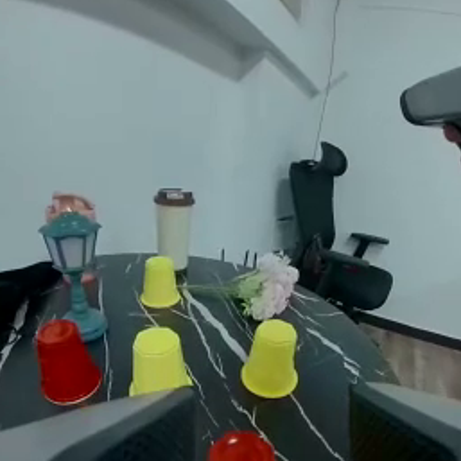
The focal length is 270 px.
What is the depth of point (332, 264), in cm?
129.7
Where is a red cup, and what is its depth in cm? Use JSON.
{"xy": [70, 375], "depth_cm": 24.4}
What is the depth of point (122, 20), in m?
0.527
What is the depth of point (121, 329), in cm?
38.8
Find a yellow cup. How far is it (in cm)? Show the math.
Location: (269, 375)
Edges: (248, 358), (293, 358)
Span in the image = 293 - 248 = 45 px
Real span ≈ 5.5 cm
Distance = focal length * real span / span in the image = 270 * 5.5 / 45 = 33.0 cm
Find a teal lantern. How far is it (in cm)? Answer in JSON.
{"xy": [70, 234], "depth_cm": 29.5}
